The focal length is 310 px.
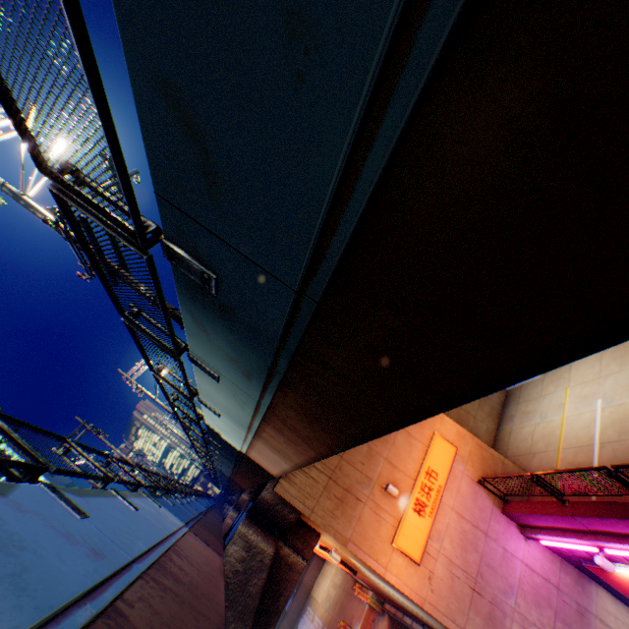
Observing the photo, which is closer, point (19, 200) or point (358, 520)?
point (19, 200)

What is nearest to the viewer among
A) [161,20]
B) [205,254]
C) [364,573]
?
[161,20]

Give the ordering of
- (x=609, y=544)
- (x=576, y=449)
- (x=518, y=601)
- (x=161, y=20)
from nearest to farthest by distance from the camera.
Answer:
1. (x=161, y=20)
2. (x=609, y=544)
3. (x=518, y=601)
4. (x=576, y=449)

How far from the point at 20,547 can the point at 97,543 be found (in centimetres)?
116

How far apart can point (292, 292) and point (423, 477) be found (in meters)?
12.6

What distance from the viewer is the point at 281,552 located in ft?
37.4

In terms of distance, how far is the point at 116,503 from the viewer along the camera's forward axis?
190 inches

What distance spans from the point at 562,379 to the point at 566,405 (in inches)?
66.3

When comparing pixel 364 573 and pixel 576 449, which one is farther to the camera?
pixel 364 573

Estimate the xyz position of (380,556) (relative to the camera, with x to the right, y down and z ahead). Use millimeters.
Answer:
(2225, 8124, 10547)

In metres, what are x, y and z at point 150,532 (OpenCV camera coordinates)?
(-2.49, 3.32, 4.79)

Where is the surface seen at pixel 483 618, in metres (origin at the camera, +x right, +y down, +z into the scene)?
(5.57, 10.06, 10.40)

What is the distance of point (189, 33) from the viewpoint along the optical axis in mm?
1280

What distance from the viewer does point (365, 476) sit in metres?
11.7

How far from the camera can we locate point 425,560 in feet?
35.5

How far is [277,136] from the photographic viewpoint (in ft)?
4.51

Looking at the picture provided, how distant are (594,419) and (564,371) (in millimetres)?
3578

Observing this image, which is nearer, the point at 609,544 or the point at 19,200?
the point at 19,200

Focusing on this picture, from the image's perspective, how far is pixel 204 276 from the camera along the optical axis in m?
2.63

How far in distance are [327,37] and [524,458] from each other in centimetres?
1785

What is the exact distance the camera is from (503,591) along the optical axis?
431 inches

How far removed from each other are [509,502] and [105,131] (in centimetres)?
1590

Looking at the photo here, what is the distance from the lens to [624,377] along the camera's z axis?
12.3 m
